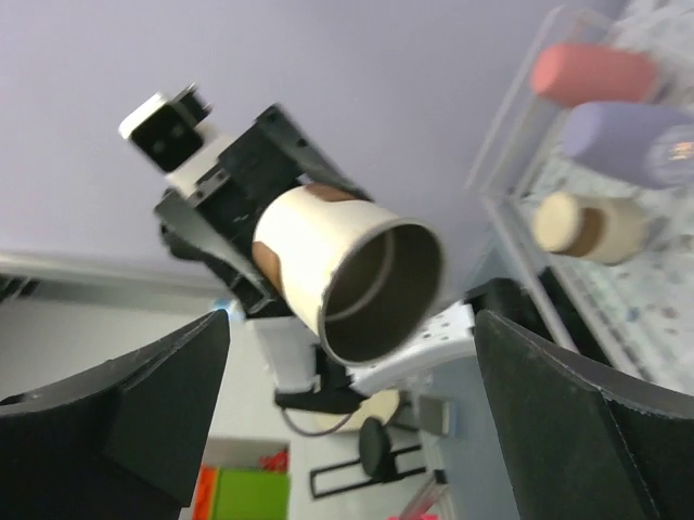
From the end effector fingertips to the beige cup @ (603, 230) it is 38.0cm.
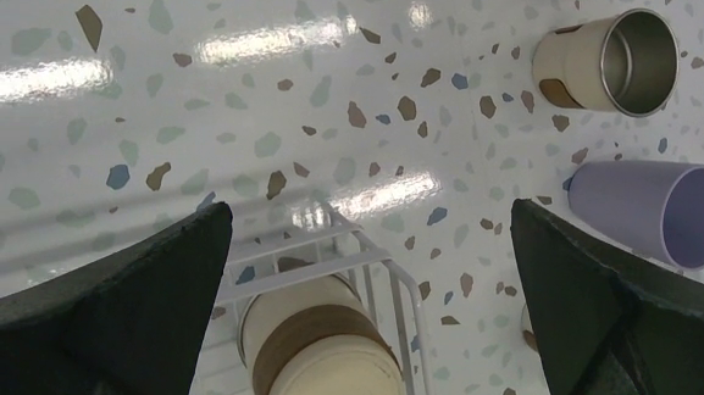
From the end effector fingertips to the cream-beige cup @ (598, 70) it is 24.1cm.
